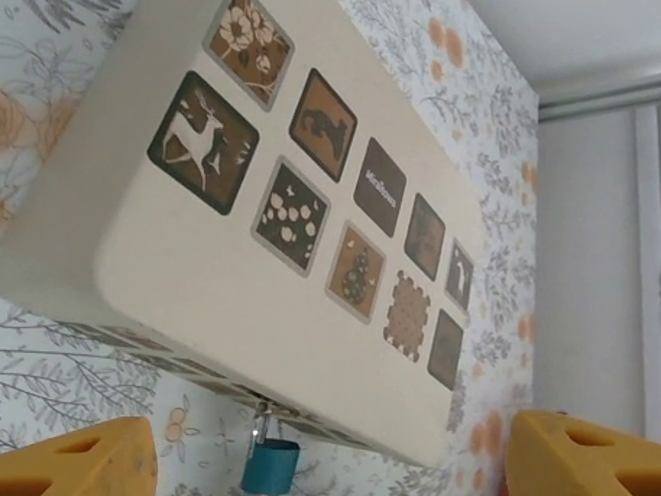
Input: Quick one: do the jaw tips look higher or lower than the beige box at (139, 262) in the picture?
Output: lower
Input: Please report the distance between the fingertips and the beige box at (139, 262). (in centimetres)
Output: 10.5cm
